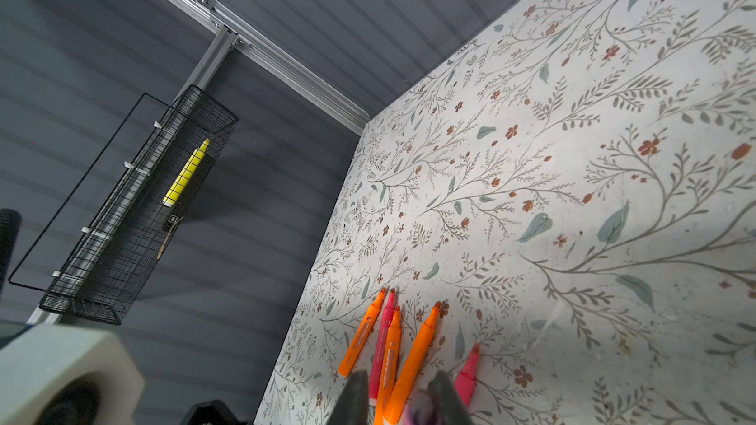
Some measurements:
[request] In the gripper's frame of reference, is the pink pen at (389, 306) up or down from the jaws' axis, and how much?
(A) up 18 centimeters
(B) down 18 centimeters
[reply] B
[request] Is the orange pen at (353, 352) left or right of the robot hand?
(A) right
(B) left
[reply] B
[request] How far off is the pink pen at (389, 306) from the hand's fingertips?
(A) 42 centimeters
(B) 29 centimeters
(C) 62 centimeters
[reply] B
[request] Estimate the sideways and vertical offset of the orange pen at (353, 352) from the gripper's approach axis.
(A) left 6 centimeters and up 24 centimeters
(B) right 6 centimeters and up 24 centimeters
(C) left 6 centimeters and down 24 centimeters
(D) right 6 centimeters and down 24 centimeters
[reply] C
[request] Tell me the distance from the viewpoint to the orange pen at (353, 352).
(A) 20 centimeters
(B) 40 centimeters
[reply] B
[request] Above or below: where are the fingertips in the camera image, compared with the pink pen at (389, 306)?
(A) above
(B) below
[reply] B
